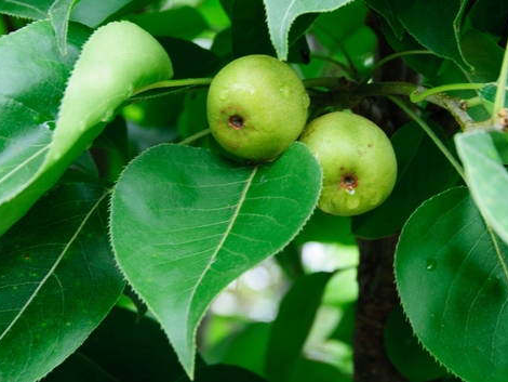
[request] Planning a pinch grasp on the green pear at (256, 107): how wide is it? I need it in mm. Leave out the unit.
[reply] 31
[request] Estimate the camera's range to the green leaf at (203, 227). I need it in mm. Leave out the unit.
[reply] 304
